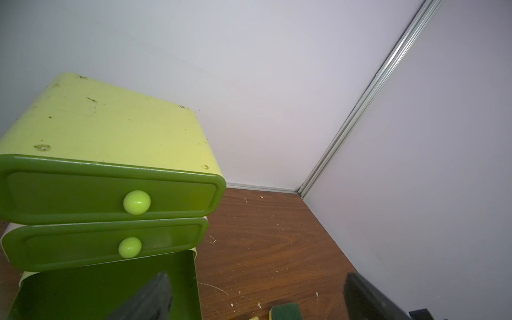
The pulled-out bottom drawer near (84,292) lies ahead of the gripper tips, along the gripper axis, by 8.3 centimetres.
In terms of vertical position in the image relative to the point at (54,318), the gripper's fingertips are further up.
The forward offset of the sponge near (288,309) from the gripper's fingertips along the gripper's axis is 13.3 centimetres.
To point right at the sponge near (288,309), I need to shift 6.4 centimetres right and 29.3 centimetres down.
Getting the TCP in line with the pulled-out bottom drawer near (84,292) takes 23.2 centimetres left and 15.9 centimetres down.
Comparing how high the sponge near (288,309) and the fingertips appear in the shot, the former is lower.
